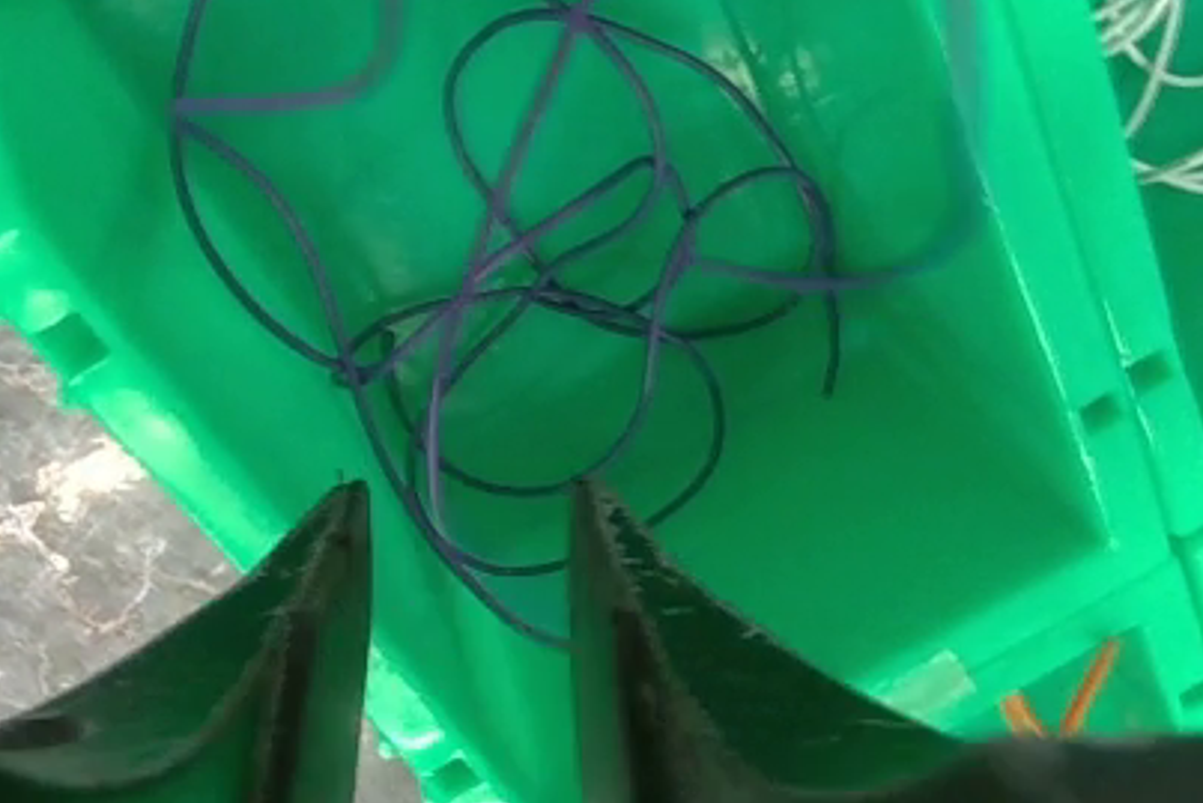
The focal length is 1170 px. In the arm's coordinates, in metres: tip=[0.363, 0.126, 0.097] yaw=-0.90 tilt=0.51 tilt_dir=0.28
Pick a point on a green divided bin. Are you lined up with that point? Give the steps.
Green divided bin: at (950, 508)
Going straight down, the gripper lands at: (462, 517)
Gap right in the picture ≈ 0.091 m
Gap up in the picture ≈ -0.025 m
Picture right, in the arm's axes = (cos(yaw), sin(yaw)) = (cos(-0.90), sin(-0.90)) = (0.622, -0.783)
Picture up, in the arm's axes = (-sin(yaw), cos(yaw)) = (0.783, 0.622)
Move = gap right * picture right + gap up * picture up = 0.091 * (0.622, -0.783) + (-0.025) * (0.783, 0.622) = (0.037, -0.087) m
Target = tip + move = (0.363, 0.126) + (0.037, -0.087) = (0.400, 0.039) m
Distance to move = sqrt(0.037^2 + (-0.087)^2) = 0.095 m
Lined up (within 0.02 m)? 0.095 >= 0.02, so no
